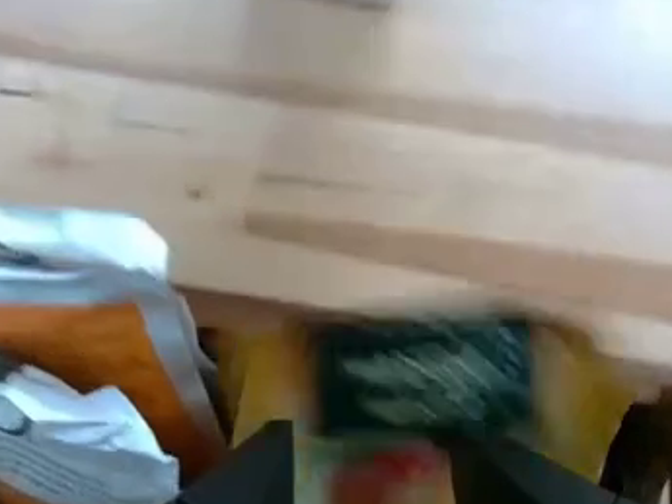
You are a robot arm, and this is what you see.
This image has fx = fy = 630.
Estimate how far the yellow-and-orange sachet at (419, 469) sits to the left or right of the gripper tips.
right by 0.8cm
